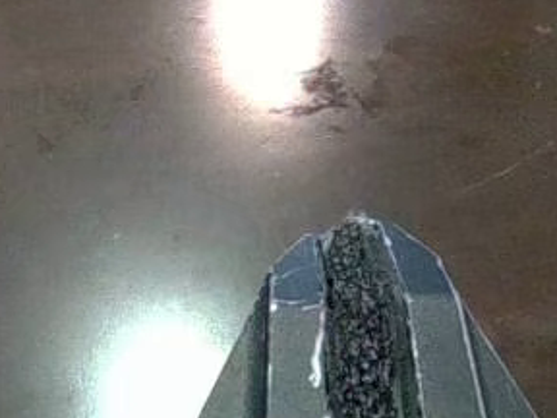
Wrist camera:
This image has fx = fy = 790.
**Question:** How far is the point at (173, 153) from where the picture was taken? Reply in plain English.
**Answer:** The camera sees the point at (173, 153) at a depth of 9.8 in.

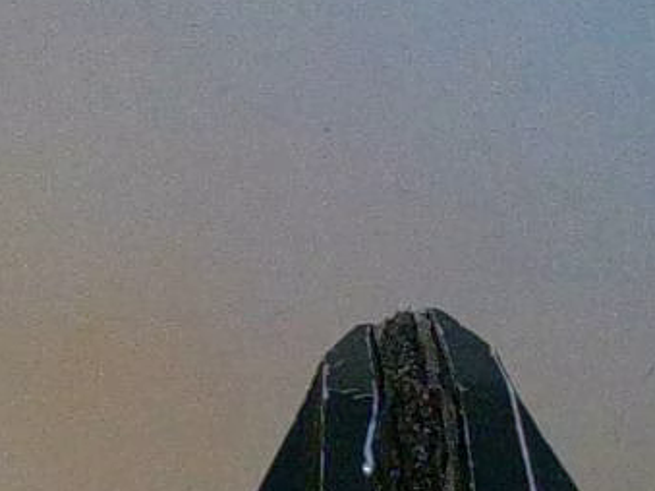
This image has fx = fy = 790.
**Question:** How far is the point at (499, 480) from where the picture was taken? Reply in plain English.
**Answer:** The camera sees the point at (499, 480) at a depth of 2.9 in.

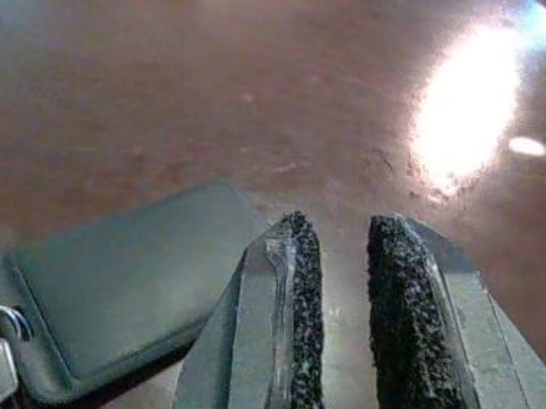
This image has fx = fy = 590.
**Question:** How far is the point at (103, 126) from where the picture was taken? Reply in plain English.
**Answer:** The camera sees the point at (103, 126) at a depth of 11.4 in.

